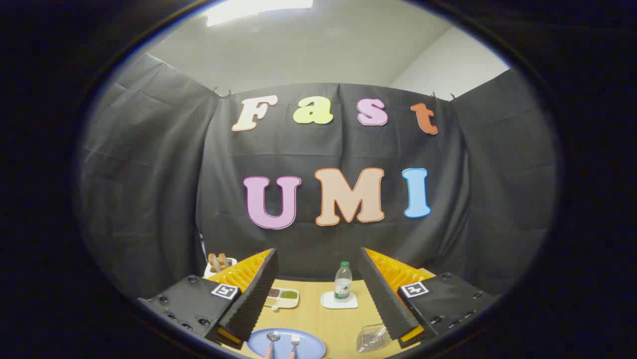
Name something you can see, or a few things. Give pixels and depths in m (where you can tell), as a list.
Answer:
- small water bottle [343,280]
- wire cutlery holder [372,337]
- white container [219,264]: 0.453 m
- white tray [332,303]: 0.475 m
- light blue plate [304,344]
- divided dish [282,297]: 0.492 m

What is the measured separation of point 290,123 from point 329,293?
100.9 centimetres

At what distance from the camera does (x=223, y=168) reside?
2.710 feet

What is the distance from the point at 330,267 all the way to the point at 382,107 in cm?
109.7

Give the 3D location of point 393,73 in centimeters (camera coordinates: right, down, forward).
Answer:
(95.3, -172.0, 150.3)

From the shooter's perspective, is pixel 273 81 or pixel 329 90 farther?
pixel 273 81

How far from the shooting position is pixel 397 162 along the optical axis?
808 mm

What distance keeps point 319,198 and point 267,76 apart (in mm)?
1881

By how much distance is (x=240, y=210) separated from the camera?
0.792 m

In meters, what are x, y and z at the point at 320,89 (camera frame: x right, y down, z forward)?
(-0.012, -0.737, 0.903)

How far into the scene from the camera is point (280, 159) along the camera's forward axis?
2.721ft

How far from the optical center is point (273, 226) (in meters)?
0.774

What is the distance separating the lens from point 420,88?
3.729 ft

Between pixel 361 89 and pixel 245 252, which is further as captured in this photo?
pixel 361 89

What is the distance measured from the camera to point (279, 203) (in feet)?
2.617

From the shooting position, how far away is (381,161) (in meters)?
0.812

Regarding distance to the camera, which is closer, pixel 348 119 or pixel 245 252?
pixel 245 252

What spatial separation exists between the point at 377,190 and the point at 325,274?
573 mm
